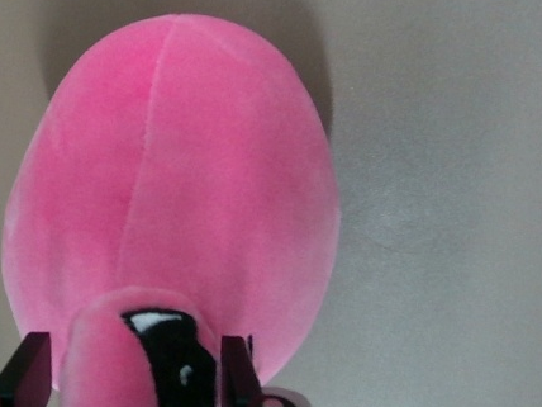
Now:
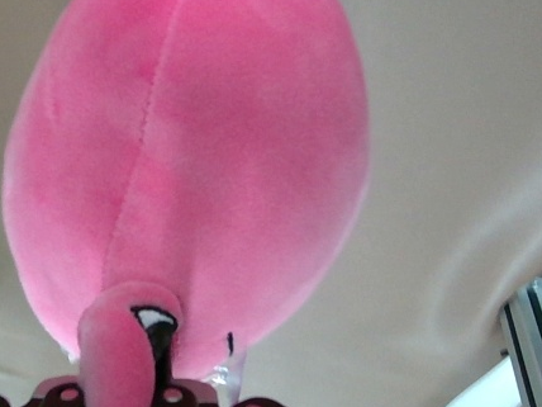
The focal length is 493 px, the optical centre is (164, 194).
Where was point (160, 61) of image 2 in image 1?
moved
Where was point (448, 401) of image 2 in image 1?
out of view
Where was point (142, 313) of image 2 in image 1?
moved
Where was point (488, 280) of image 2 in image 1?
out of view
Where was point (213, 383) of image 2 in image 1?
moved
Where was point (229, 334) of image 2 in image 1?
moved
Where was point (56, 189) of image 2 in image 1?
moved
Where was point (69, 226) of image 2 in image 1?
moved
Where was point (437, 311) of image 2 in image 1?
out of view
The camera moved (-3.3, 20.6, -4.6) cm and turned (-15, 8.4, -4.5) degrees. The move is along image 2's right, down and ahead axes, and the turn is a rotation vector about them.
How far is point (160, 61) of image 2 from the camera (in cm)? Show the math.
In image 1: it moved, so can't triangulate
Estimated depth ≈ 15.7 cm
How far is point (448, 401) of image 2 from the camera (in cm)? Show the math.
In image 1: out of view, so can't triangulate
Estimated depth ≈ 77.9 cm
